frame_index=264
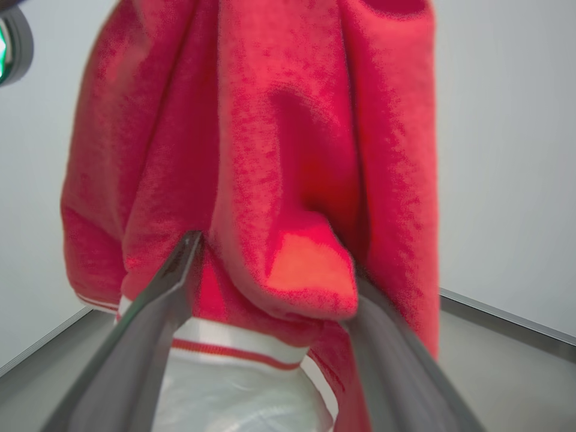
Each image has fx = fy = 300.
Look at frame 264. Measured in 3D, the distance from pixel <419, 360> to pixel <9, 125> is 531 mm.
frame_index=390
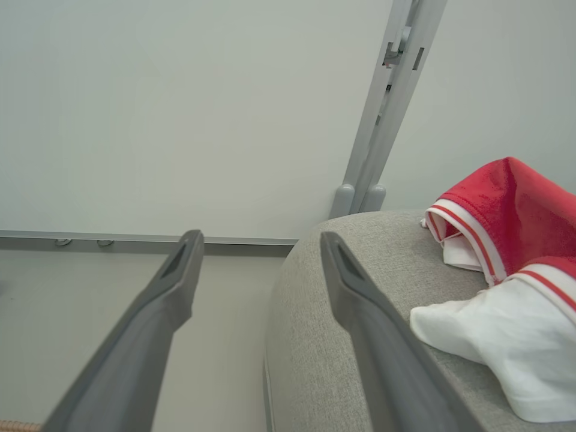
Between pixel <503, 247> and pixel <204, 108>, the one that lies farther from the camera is pixel <204, 108>.
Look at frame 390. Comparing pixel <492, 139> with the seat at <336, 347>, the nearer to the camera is the seat at <336, 347>.
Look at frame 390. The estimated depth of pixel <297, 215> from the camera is 672 mm.
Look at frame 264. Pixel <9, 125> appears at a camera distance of 356 mm.
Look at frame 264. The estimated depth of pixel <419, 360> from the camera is 66 mm.
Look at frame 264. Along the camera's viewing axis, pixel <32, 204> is 418 mm out.
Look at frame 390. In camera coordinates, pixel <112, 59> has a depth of 431 mm.
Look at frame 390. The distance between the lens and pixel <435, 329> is 214 mm.
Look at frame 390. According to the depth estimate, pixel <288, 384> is 289 mm from the camera.
